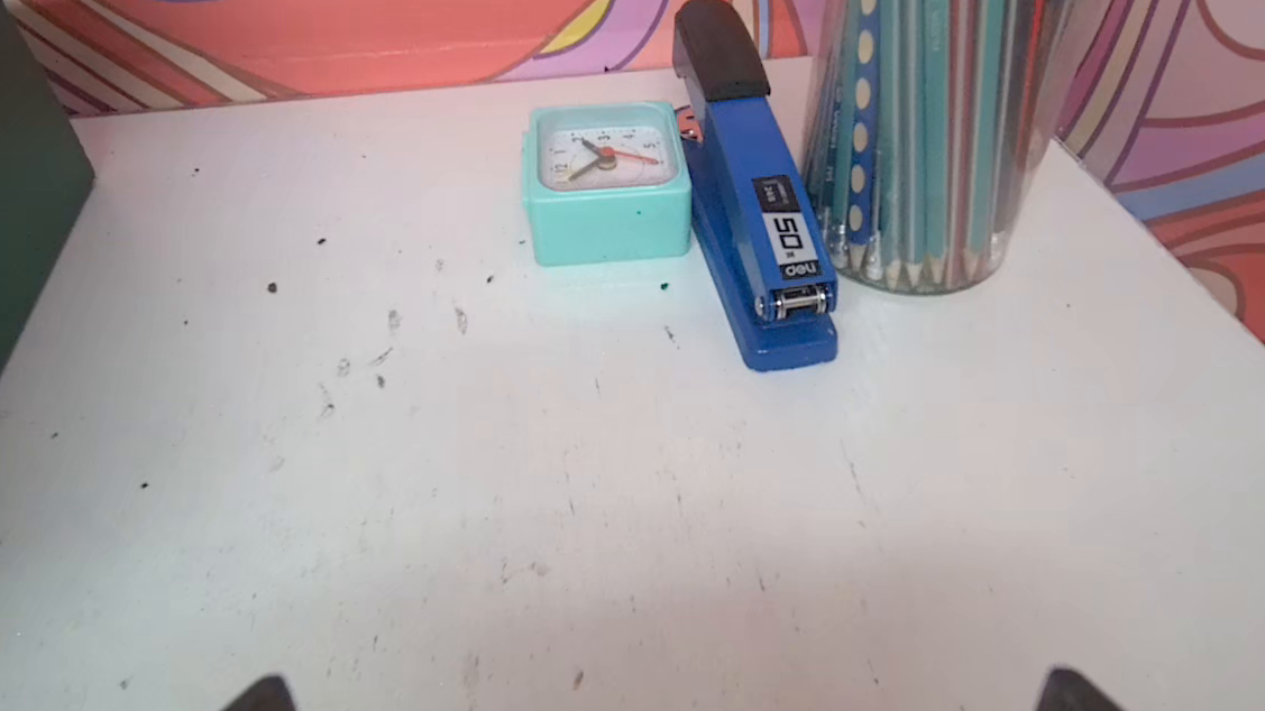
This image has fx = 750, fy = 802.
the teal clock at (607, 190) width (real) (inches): 2.5
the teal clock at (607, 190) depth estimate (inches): 11.1
